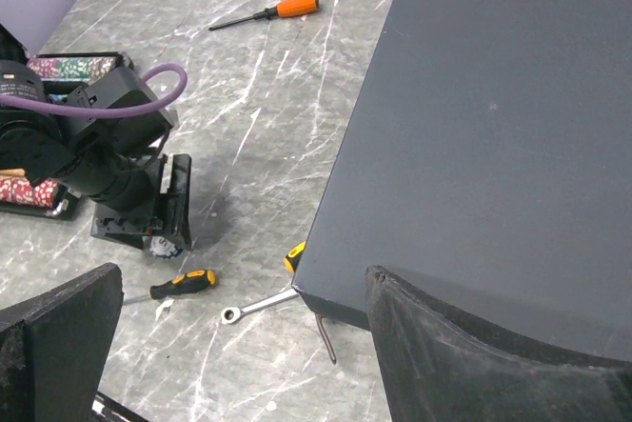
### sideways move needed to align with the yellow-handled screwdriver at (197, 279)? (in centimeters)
left: 6.6 cm

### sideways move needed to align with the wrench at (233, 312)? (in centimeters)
left: 2.2 cm

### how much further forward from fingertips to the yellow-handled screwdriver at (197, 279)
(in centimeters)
18.1 cm

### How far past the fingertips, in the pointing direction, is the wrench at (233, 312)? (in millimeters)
149 mm

